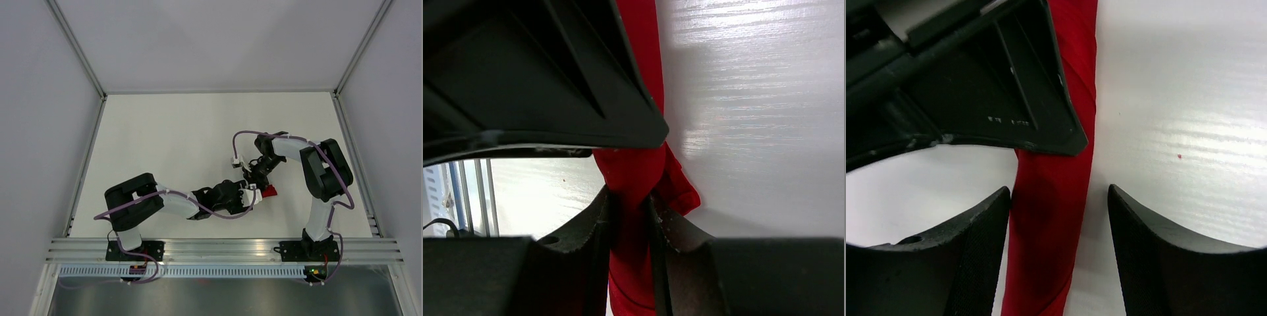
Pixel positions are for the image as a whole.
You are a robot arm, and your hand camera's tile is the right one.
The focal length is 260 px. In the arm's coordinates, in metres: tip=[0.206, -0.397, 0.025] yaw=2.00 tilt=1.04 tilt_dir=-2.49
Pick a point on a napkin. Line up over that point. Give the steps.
Napkin: pixel (1054, 210)
Going straight down, the gripper lands at: (1057, 191)
Error right in the picture: about 0.002 m
Error up in the picture: about -0.010 m
Picture right, in the arm's axes = (cos(yaw), sin(yaw)) = (cos(2.00), sin(2.00)) = (-0.416, 0.909)
Picture up, in the arm's axes = (-sin(yaw), cos(yaw)) = (-0.909, -0.416)
Move = error right * picture right + error up * picture up = 0.002 * (-0.416, 0.909) + (-0.010) * (-0.909, -0.416) = (0.008, 0.006) m
Target = tip + move = (0.206, -0.397) + (0.008, 0.006) = (0.214, -0.391) m
Length of the move = sqrt(0.008^2 + 0.006^2) = 0.010 m
Lined up before the move (within 0.02 m)? 0.010 < 0.02, so yes
